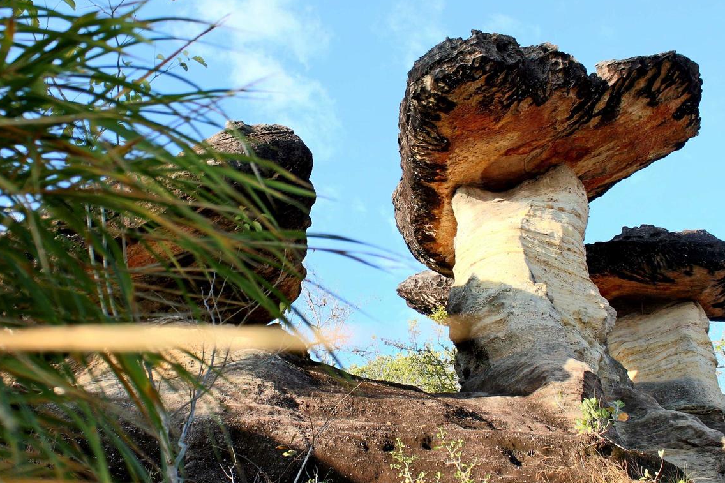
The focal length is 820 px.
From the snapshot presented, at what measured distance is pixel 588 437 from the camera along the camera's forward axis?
228 inches

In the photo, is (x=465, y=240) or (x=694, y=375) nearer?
(x=465, y=240)

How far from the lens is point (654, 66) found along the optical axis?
8.68m

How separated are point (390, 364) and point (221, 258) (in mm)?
11432

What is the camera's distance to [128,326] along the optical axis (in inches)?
46.1

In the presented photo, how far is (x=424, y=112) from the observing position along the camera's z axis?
26.6 feet

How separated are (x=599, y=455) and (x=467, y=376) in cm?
262

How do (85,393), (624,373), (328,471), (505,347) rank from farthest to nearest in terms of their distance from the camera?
(624,373), (505,347), (328,471), (85,393)

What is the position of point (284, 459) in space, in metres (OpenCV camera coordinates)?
(-0.50, 1.38, 5.23)

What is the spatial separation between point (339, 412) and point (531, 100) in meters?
3.98

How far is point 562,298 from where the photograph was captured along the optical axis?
27.4ft

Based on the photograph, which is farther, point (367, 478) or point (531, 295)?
point (531, 295)

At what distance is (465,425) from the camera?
6.05m

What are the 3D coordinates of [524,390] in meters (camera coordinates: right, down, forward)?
(1.39, 1.27, 7.06)

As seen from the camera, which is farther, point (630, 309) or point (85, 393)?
point (630, 309)

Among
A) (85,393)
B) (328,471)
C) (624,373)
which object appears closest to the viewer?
(85,393)

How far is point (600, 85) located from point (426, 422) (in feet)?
14.4

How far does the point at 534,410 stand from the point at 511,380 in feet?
2.38

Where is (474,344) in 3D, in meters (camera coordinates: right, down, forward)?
(1.09, 1.01, 8.03)

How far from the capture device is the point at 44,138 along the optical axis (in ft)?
4.31

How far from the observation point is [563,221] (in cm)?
898

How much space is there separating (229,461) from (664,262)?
750cm

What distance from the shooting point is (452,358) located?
12.9m
